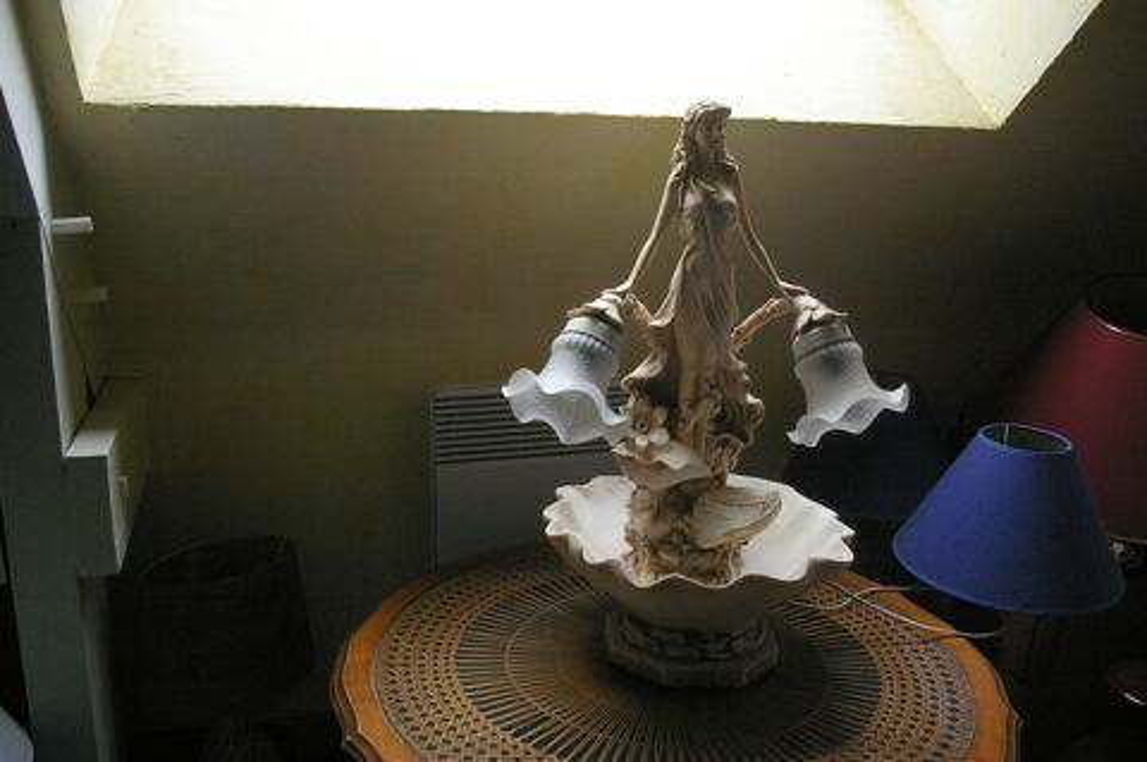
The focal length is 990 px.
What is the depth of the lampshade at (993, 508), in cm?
111.6
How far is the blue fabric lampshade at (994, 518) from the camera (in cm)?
111.6
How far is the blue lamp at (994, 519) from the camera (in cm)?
111.6
